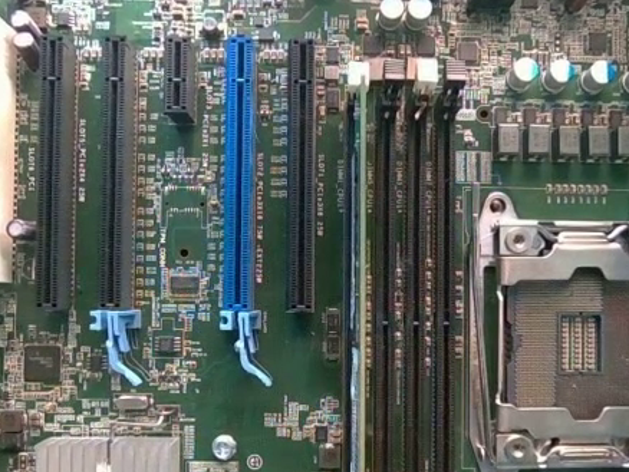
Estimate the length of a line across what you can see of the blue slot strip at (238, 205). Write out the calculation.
Actual size ≈ 9.1 cm
Opposite edges: (238, 36), (238, 310)
Apparent size = 310 − 36 = 274 px
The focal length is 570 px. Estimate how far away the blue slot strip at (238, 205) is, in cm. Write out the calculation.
Depth = focal length × actual size ÷ apparent size = 570 × 9.1 ÷ 274 = 18.9 cm
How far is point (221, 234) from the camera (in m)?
0.195
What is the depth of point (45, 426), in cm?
19.1
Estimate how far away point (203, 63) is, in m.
0.196
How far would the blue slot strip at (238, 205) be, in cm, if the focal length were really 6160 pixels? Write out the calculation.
Depth = focal length × actual size ÷ apparent size = 6160 × 9.1 ÷ 274 = 204.6 cm
